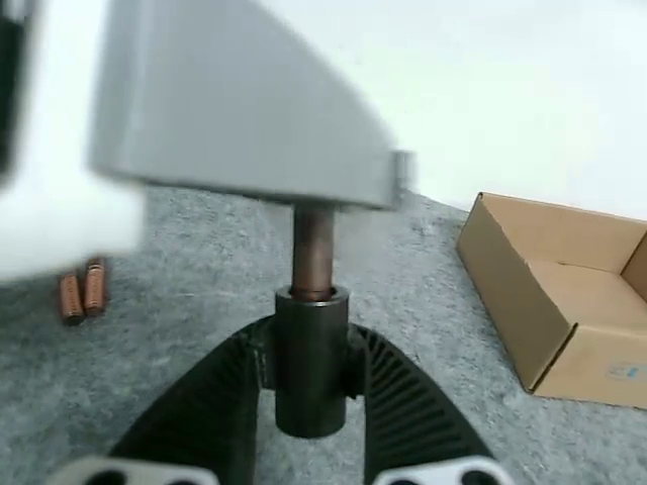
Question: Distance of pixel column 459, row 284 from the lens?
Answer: approx. 12.6 inches

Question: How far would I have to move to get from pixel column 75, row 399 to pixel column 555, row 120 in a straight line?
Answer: approx. 15.5 inches

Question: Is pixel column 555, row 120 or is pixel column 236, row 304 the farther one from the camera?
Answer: pixel column 555, row 120

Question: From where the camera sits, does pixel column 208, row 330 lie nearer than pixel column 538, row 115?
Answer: yes

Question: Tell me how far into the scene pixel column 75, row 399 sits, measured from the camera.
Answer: approx. 7.2 inches

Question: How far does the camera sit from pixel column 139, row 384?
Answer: approx. 7.7 inches

